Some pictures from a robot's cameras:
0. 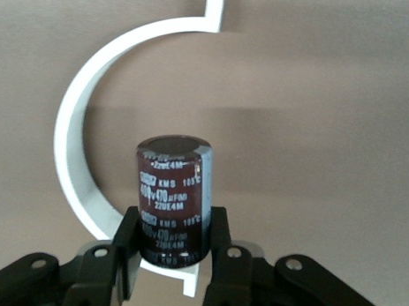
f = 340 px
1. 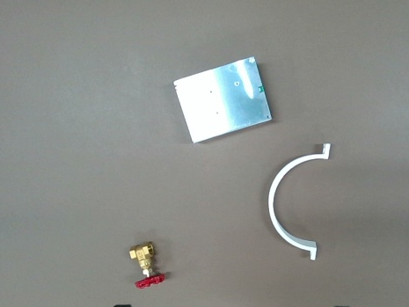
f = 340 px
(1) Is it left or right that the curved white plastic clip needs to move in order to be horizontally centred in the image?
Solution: Left.
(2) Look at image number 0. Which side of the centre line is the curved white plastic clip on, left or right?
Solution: Left.
